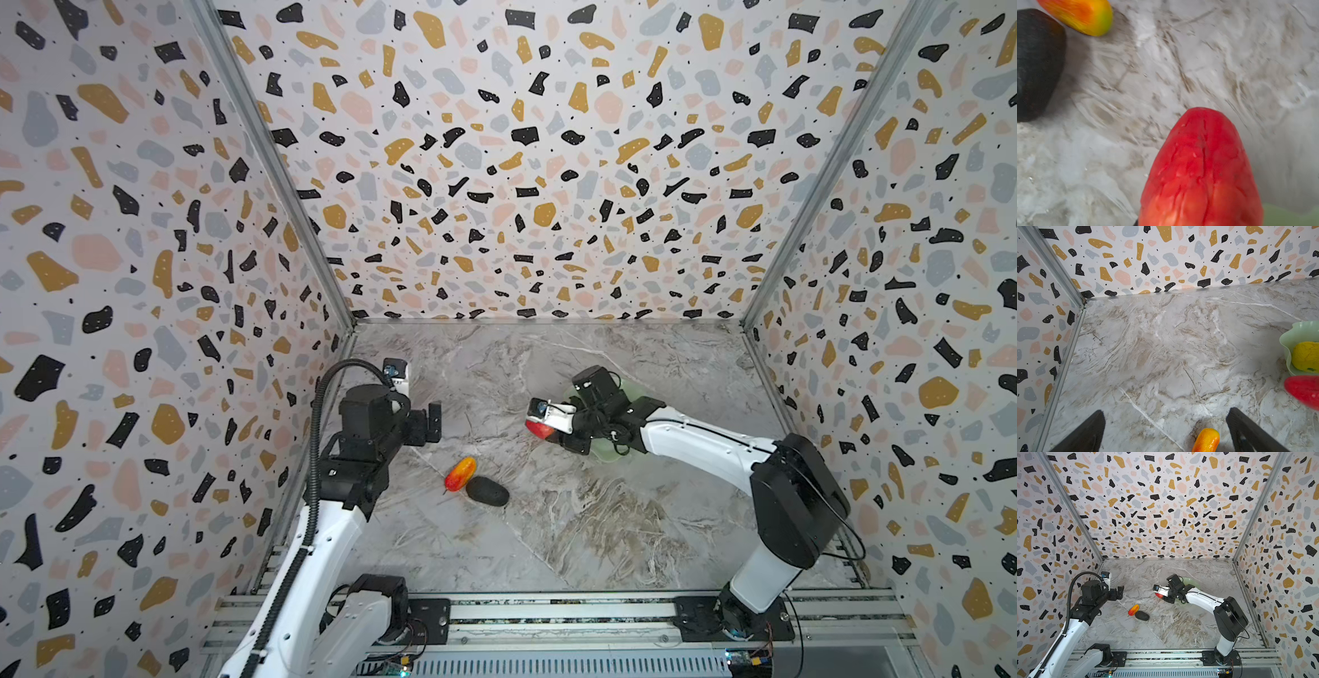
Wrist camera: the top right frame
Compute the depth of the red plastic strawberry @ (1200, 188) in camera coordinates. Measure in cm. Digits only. 6.2
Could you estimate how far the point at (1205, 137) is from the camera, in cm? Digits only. 7.8
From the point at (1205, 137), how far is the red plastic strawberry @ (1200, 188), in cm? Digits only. 2.1
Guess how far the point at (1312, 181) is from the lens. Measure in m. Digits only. 0.221
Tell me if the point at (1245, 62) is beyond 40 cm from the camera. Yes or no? no
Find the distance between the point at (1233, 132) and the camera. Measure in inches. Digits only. 3.4
